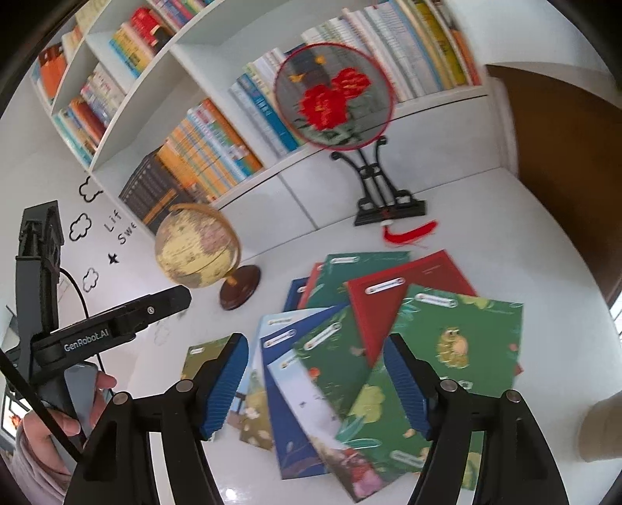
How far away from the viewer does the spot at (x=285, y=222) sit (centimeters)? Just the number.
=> 57.8
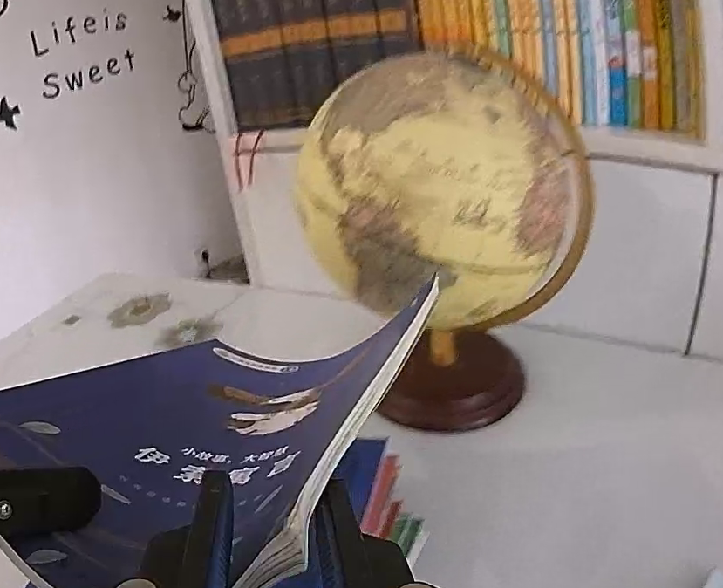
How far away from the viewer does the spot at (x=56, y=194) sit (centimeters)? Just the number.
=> 149.5
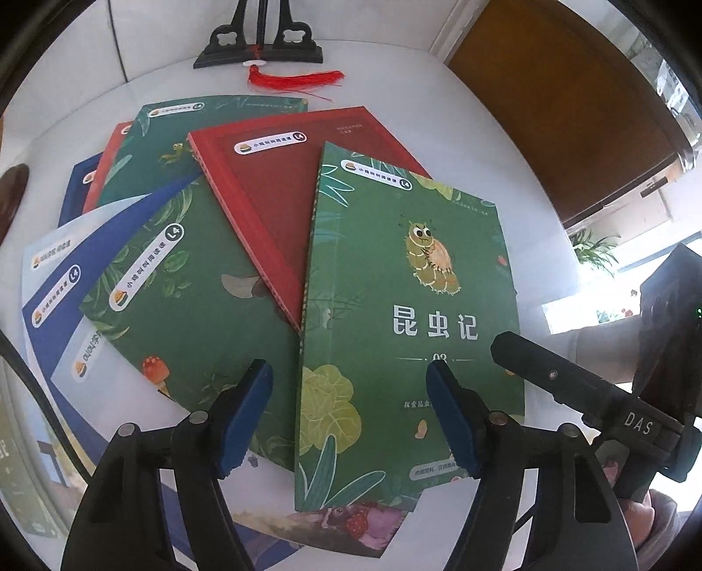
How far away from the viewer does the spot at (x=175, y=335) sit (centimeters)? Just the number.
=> 10.8
